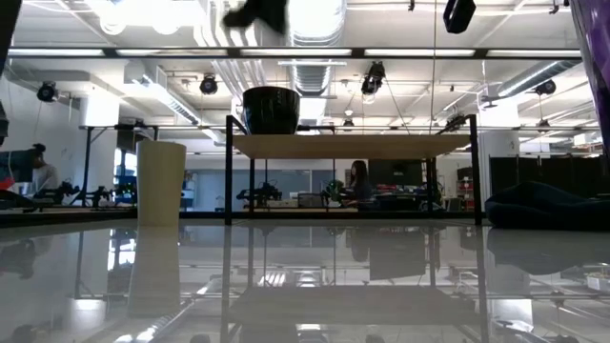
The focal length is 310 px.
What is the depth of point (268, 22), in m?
0.57
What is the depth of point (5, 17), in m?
0.41
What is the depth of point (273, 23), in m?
0.57
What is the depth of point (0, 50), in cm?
40.8
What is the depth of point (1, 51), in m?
0.41
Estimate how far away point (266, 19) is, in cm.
56.4
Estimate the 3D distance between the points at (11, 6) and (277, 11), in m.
0.38
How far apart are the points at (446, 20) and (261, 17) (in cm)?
31.1
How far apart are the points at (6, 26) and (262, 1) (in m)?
0.35
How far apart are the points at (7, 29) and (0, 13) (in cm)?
1.9
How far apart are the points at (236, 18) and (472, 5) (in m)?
0.34
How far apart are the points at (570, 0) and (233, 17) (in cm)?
45.6
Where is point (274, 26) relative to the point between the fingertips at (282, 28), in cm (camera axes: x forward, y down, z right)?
-1.8, 0.5, -1.3
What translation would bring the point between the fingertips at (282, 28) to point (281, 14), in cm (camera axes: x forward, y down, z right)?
-1.8, -1.7, 0.0
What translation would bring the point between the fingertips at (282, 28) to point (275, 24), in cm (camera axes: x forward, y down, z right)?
-2.6, 0.5, -1.0
